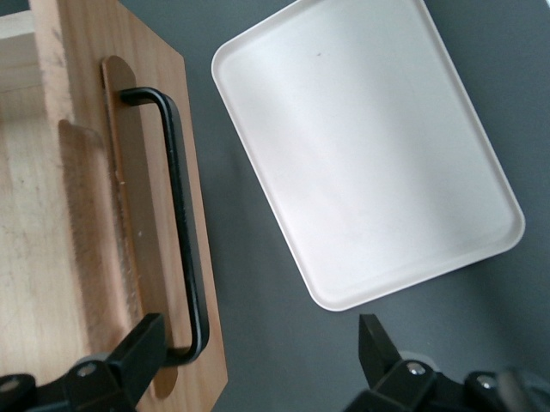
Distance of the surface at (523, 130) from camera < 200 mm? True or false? false
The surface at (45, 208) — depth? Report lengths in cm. About 27.5 cm.
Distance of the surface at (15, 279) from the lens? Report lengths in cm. About 28.5 cm.
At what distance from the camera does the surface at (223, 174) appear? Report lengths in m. Around 0.453 m.
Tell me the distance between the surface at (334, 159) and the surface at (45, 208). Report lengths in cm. Around 31.1 cm, point to point.
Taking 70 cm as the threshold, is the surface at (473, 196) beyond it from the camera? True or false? false
